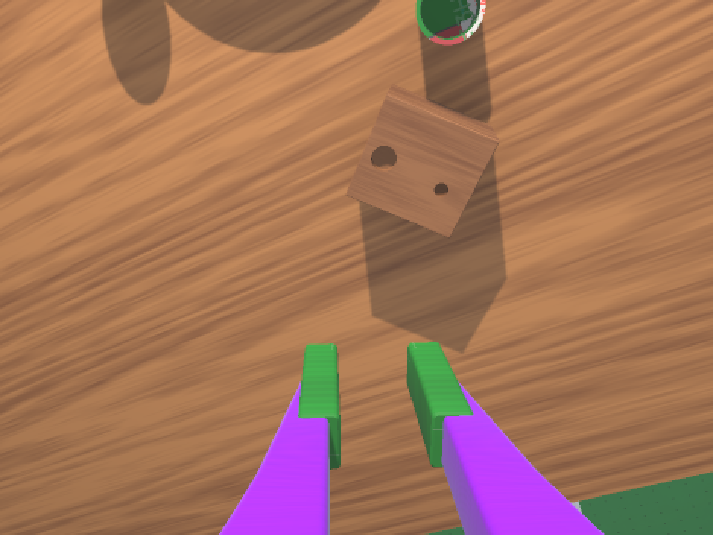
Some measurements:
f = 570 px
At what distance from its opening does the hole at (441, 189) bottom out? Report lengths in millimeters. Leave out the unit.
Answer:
7
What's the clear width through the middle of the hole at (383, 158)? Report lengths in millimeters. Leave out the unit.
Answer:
14
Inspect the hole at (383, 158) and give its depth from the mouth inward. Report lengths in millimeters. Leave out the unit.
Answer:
6
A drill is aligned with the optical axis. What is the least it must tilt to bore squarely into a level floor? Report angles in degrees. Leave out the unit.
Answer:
24
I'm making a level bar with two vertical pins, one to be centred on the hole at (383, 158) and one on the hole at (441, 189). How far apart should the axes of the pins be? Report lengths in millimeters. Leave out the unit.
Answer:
36
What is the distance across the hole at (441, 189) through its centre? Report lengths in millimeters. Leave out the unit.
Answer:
8
